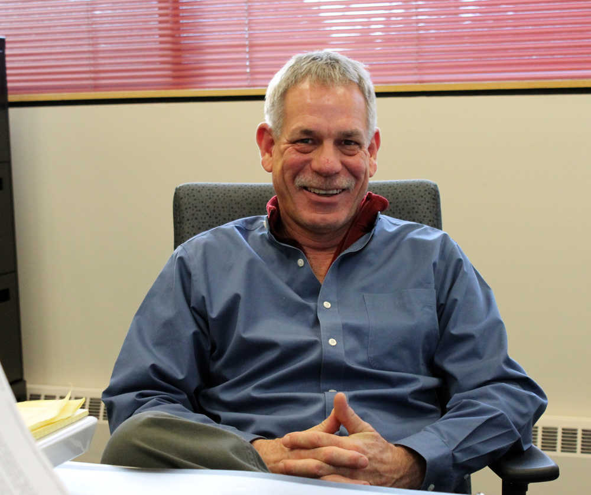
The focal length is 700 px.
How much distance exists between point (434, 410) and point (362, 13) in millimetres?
1415

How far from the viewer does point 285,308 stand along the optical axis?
1414mm

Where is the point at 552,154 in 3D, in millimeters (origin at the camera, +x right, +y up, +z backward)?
(777, 281, -2121)

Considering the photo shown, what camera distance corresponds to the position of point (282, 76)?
1.50m

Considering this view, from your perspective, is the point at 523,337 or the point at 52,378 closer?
the point at 523,337

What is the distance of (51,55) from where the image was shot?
2.60 metres

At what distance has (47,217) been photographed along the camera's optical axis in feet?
8.39

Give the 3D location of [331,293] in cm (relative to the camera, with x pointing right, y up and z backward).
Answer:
(7, -9, -141)

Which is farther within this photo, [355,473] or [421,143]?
[421,143]

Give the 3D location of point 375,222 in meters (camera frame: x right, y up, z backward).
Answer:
(0.17, 0.05, -1.51)

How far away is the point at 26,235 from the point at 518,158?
1.75m

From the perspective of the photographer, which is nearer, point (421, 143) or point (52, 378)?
point (421, 143)

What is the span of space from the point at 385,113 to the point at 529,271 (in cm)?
67

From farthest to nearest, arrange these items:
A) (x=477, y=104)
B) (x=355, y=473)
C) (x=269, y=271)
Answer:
(x=477, y=104), (x=269, y=271), (x=355, y=473)

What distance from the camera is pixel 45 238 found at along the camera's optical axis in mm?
2568

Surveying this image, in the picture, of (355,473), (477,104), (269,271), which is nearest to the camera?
(355,473)

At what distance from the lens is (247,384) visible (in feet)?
4.53

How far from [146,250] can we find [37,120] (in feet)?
2.06

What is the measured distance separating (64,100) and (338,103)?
1.43m

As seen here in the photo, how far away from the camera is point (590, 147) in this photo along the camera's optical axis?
2.10 metres

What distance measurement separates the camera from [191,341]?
138 cm

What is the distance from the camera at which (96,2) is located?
2.52 meters

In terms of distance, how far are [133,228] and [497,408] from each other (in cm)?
158
